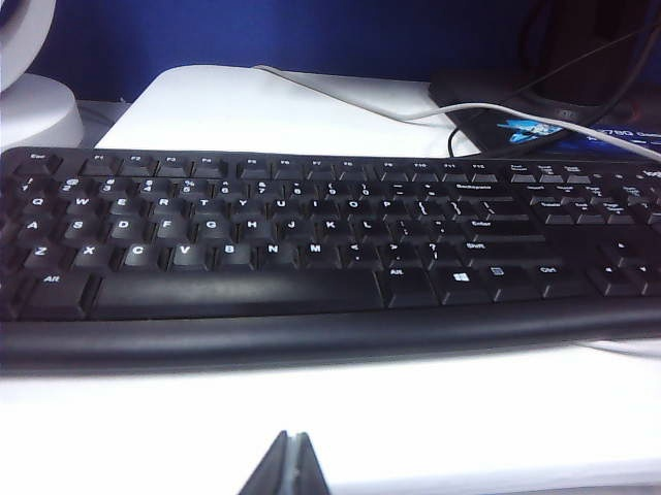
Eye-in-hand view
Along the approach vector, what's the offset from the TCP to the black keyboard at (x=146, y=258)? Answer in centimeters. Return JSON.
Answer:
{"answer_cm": 10.3}
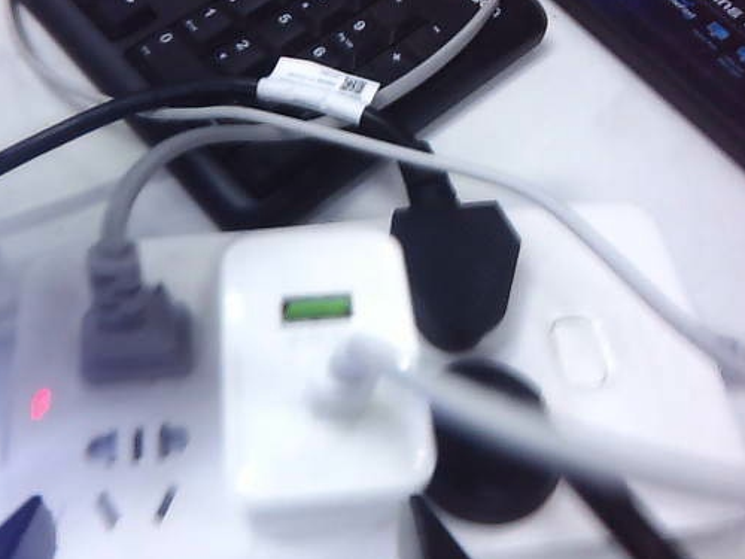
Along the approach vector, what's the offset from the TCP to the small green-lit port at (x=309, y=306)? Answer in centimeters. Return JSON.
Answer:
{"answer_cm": 2.9}
